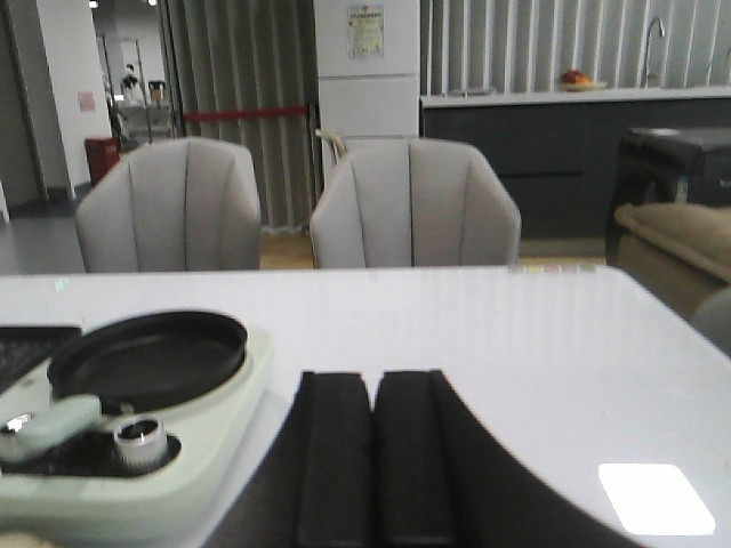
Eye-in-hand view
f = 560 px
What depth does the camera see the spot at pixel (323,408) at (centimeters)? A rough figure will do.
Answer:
Looks like 10cm.
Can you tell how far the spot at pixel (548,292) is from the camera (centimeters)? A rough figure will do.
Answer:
About 82cm.
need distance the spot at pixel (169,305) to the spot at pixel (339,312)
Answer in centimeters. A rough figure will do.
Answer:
About 25cm apart.
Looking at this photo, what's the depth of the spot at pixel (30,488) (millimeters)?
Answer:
About 367mm from the camera.
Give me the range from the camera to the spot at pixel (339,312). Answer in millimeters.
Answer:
Approximately 778mm.
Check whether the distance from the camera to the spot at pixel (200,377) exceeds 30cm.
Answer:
yes
